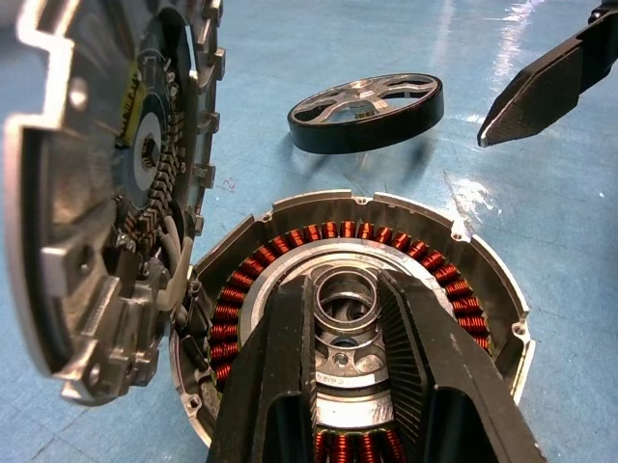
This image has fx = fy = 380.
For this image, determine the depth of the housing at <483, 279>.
112mm
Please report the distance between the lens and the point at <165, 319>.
92mm
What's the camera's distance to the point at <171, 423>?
117mm
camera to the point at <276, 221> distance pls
134mm
